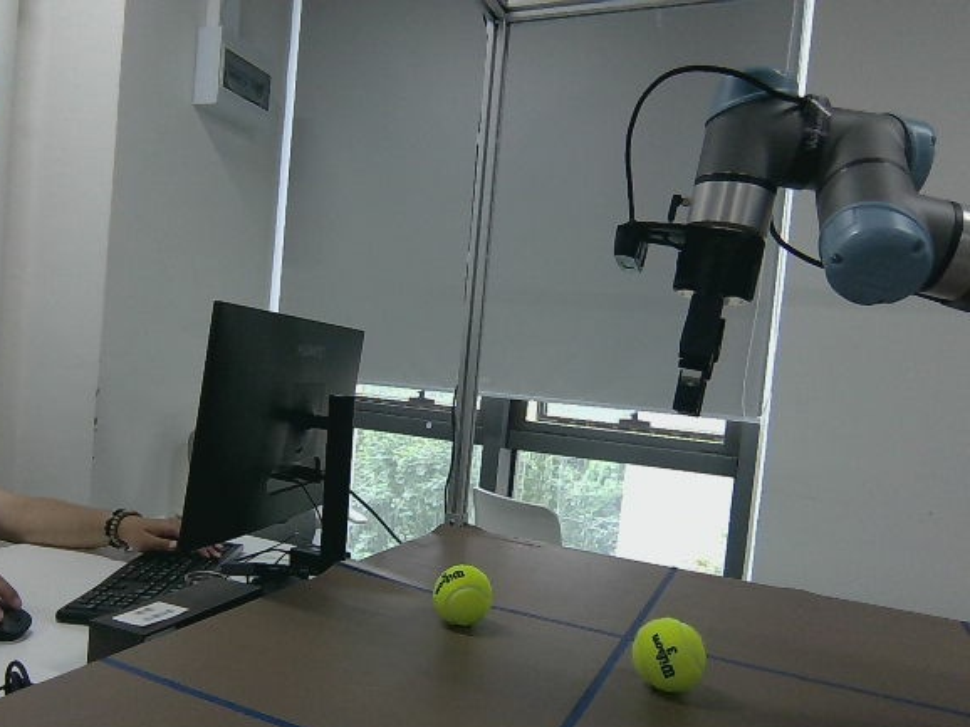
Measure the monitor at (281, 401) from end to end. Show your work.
Actual span ≈ 32.5 cm
Edges: (263, 535), (294, 316)
Apparent span = √((294 − 263)² + (535 − 316)²) = 221 px
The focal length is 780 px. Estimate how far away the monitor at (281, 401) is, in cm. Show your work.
Depth = focal length × actual span ÷ apparent span = 780 × 32.5 ÷ 221 = 114.7 cm
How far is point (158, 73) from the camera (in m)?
2.195
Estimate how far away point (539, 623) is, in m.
0.913
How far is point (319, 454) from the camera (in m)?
1.296
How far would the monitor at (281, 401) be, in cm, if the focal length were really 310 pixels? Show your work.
Depth = focal length × actual span ÷ apparent span = 310 × 32.5 ÷ 221 = 45.6 cm
